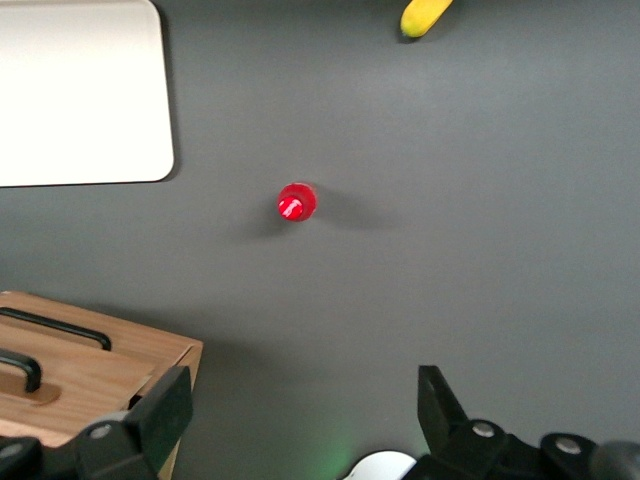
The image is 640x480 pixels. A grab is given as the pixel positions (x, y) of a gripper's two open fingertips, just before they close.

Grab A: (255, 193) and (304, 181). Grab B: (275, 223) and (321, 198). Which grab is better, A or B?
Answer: B

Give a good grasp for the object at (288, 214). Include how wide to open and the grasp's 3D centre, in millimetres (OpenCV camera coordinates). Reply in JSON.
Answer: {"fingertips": [[269, 206], [319, 197]], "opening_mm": 70, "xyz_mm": [-42, -53, 535]}

